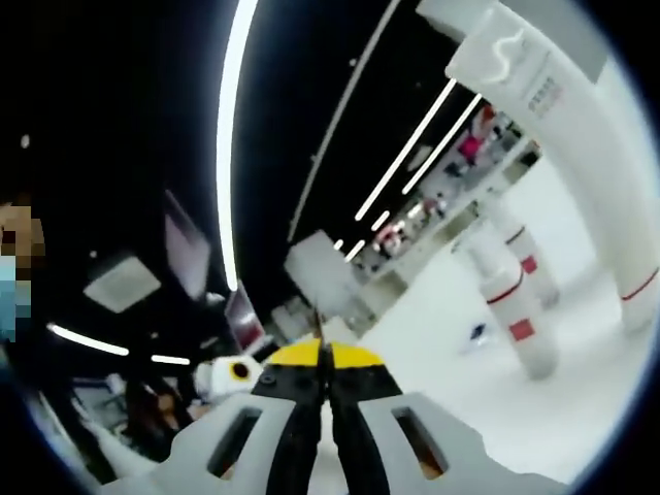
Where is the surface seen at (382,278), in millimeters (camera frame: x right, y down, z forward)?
(914, 551, 3604)

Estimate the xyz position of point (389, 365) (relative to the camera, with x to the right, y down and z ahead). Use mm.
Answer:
(104, 202, 321)

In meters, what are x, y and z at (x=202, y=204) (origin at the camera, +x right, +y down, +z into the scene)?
(-1.642, -0.546, 2.508)

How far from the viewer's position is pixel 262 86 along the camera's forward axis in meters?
1.805

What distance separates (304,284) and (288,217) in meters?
1.388

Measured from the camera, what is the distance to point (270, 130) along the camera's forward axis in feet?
7.889

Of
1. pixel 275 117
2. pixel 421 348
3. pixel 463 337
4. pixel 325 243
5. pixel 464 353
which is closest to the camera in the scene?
pixel 464 353

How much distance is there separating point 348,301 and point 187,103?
4.061 meters

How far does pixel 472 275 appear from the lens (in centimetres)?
36.8

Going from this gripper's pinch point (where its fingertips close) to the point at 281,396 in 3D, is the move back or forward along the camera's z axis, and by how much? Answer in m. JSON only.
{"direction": "back", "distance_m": 0.067}

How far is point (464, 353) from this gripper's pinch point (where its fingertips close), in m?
0.170

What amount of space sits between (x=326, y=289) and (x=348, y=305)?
0.547 m

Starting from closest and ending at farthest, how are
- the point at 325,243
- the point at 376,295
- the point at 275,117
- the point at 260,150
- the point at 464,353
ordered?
1. the point at 464,353
2. the point at 275,117
3. the point at 260,150
4. the point at 376,295
5. the point at 325,243

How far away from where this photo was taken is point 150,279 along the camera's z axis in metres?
2.458

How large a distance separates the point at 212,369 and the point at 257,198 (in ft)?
10.968

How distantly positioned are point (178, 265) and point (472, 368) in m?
1.181

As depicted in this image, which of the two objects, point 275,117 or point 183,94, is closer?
point 183,94

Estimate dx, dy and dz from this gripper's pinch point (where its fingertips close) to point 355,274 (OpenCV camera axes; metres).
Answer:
(0.547, 0.528, 4.317)

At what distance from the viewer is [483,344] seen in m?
0.175

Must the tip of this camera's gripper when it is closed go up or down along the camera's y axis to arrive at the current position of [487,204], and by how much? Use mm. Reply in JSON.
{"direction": "up", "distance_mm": 466}

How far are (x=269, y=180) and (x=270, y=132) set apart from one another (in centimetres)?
85.1

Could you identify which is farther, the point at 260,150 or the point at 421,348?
the point at 260,150

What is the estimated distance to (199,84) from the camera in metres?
1.323

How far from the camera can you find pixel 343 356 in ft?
0.290

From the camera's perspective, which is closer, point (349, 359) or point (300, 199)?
point (349, 359)

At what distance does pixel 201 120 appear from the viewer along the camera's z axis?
65.45 inches

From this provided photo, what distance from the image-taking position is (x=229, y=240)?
9.684ft
